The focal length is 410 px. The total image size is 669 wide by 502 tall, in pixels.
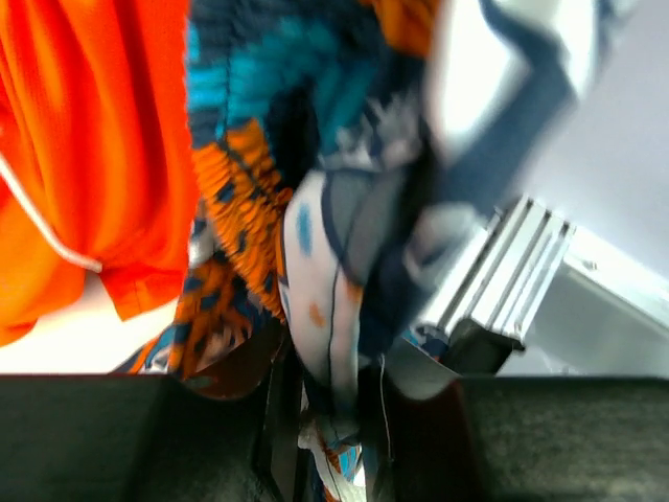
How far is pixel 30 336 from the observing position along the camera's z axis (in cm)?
45.2

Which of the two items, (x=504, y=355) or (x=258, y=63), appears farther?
(x=504, y=355)

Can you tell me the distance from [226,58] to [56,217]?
0.249 metres

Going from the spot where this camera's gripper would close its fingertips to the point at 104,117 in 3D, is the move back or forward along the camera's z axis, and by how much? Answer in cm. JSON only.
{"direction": "forward", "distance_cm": 6.6}

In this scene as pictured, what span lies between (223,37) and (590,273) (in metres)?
0.608

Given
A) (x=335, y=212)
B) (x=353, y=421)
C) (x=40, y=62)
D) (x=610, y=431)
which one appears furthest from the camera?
(x=40, y=62)

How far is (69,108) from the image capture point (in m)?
0.202

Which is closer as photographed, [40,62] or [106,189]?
[40,62]

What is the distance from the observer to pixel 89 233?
298 mm

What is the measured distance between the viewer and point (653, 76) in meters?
0.385

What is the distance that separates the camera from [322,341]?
86 mm

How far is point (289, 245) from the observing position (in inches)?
3.12

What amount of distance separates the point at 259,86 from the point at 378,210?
0.125 ft

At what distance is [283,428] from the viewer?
0.085 m

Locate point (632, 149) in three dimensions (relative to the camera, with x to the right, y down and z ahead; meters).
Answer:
(0.331, -0.118, 0.450)

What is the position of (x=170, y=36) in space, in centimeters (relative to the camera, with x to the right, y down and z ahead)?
(-7.8, -10.3, 18.9)

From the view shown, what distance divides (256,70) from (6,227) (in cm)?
32.1

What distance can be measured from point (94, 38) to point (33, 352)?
408 mm

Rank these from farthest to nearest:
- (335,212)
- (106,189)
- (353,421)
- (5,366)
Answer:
(5,366), (106,189), (353,421), (335,212)

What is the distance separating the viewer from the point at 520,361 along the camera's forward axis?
0.331m

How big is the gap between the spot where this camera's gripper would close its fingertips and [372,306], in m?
0.072

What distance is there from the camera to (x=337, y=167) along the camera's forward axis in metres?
0.071

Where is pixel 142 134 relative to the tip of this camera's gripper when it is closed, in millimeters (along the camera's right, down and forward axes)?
(-111, -90, 87)

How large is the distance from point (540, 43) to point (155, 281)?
490mm

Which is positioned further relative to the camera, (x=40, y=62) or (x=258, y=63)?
(x=40, y=62)

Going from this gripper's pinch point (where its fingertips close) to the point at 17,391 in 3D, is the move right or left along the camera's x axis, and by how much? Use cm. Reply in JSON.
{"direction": "left", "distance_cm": 2.5}

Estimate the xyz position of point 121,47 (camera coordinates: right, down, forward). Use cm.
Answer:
(-9.8, -9.5, 18.4)
